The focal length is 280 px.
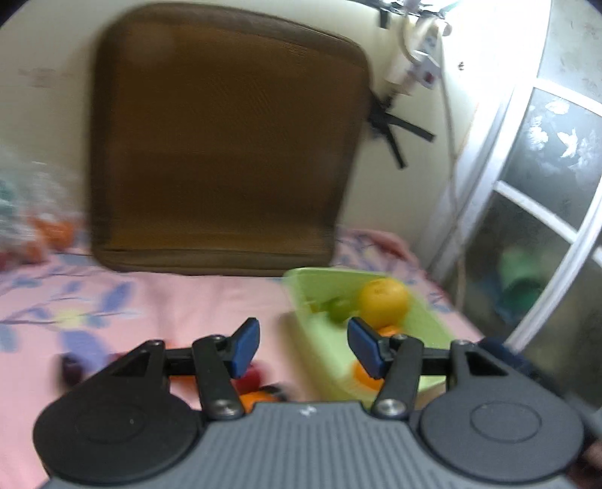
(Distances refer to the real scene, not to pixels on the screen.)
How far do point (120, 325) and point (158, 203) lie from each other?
174 mm

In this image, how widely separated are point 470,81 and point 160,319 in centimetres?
65.9

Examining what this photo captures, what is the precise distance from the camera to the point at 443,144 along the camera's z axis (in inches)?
19.16

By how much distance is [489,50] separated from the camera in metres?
0.382

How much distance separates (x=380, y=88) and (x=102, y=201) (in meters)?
0.426

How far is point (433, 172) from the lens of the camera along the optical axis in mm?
518

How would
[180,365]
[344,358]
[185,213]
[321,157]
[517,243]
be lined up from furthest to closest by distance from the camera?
[517,243]
[321,157]
[185,213]
[344,358]
[180,365]

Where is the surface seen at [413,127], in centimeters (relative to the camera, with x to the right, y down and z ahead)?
(18.7, -23.1, 43.0)

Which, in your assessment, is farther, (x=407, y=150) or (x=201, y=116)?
(x=407, y=150)

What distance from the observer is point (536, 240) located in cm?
41.1

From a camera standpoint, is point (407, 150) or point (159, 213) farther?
point (407, 150)

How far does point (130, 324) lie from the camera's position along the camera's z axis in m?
0.213

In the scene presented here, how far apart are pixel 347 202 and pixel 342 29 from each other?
0.286m

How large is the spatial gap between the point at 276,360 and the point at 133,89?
0.330 m

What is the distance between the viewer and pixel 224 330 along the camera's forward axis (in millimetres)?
253

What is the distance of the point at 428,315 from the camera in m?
0.306

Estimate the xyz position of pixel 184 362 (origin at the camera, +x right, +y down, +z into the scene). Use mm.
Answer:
(-44, 37, 89)

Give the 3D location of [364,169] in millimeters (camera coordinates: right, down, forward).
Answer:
(95, -149, 444)

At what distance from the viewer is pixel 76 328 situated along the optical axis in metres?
0.179

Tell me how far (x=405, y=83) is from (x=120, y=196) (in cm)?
42.3

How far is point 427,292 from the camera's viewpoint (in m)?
0.473

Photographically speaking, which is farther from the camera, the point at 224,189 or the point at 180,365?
the point at 224,189

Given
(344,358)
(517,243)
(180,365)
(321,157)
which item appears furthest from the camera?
(517,243)
